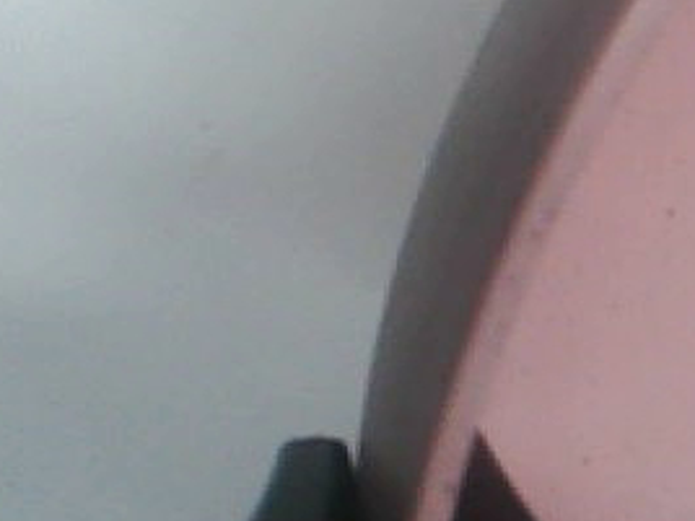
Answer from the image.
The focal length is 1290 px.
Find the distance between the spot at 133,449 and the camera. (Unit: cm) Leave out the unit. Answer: 23.7
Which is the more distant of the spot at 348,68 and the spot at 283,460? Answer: spot at 348,68
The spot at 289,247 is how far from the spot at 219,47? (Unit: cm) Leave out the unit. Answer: 4.1
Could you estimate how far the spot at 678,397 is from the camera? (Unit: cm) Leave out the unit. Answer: 12.8
